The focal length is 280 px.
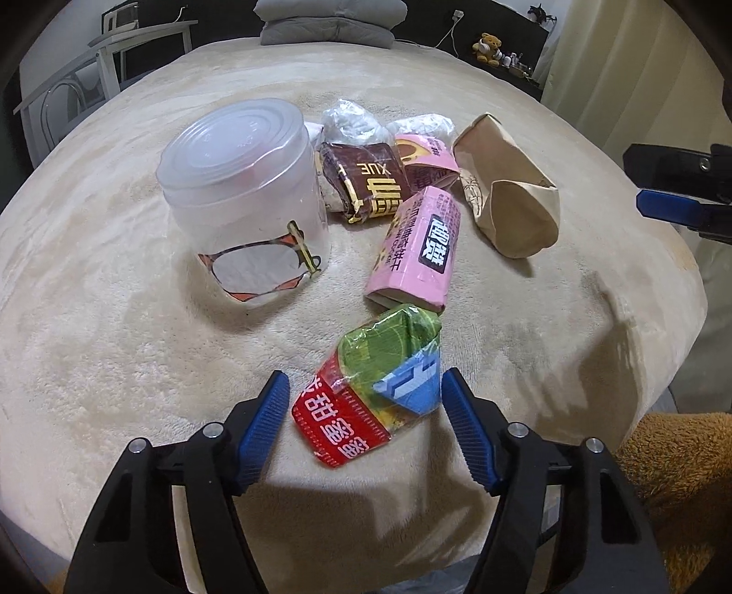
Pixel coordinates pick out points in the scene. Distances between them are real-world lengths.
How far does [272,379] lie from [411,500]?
0.08 m

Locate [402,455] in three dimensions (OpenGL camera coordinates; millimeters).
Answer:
(15, -66, -112)

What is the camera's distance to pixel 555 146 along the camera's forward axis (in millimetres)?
366

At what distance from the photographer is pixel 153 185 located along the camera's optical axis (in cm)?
14.8

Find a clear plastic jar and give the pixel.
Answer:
[243,191]

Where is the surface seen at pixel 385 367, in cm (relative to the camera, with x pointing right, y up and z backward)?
(0.7, -2.3, -10.3)

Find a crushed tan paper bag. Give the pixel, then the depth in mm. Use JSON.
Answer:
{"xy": [508, 191], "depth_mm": 139}

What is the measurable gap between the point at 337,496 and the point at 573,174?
1.504 ft

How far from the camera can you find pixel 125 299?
10.1 cm

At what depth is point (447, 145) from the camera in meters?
0.21

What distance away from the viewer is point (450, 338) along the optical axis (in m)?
0.14

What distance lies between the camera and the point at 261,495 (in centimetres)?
9.2

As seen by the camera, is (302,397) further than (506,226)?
No

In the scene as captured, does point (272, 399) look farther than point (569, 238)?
No

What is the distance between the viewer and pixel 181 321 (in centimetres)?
10.8

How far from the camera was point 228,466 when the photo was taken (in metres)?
0.06

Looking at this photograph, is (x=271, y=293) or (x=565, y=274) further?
(x=565, y=274)

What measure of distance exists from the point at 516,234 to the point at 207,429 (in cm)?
18.0

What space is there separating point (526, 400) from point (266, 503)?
0.14 metres

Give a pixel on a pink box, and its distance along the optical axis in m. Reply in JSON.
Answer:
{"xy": [418, 255], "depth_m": 0.118}

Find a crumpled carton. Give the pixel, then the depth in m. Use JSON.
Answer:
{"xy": [370, 398], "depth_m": 0.098}

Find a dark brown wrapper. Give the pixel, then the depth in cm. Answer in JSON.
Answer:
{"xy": [366, 182], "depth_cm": 14.8}
